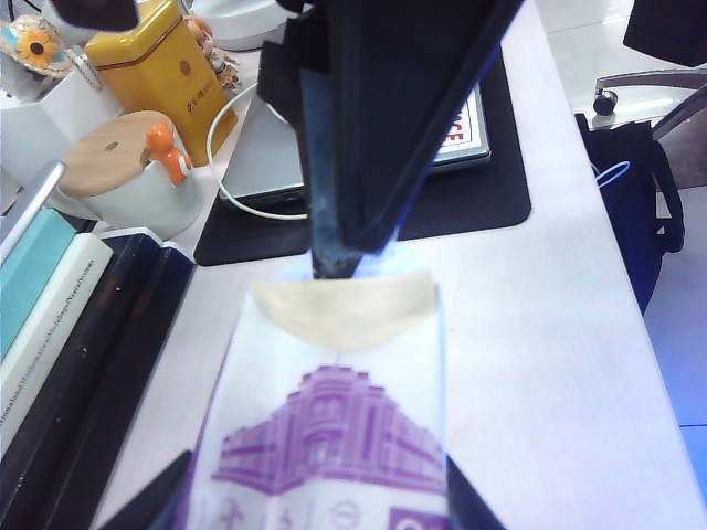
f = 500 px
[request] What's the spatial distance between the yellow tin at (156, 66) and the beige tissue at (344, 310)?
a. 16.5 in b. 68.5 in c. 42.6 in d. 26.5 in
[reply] a. 16.5 in
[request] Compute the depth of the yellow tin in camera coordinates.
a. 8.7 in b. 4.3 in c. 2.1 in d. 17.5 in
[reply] d. 17.5 in
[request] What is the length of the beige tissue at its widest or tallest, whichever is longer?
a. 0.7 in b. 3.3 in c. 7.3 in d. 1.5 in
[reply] d. 1.5 in
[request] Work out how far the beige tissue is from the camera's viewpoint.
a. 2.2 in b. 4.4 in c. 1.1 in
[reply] b. 4.4 in
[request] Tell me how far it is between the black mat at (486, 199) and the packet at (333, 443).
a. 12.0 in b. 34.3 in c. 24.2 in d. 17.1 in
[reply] a. 12.0 in
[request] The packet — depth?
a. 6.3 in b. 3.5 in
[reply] b. 3.5 in
